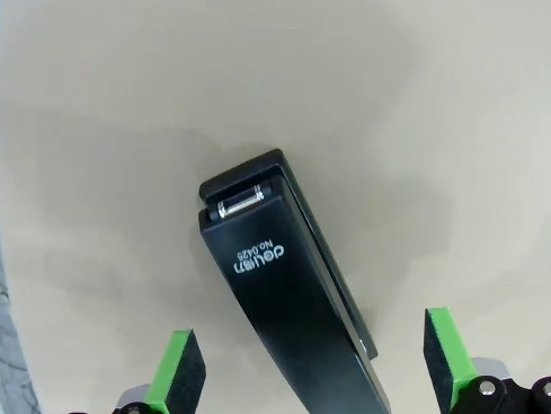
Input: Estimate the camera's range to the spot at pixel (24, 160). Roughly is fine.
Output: 14 centimeters.
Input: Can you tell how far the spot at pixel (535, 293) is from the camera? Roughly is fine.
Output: 19 centimeters.
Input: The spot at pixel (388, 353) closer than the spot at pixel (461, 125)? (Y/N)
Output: N.
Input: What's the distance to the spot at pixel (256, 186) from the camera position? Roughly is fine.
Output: 13 centimeters.
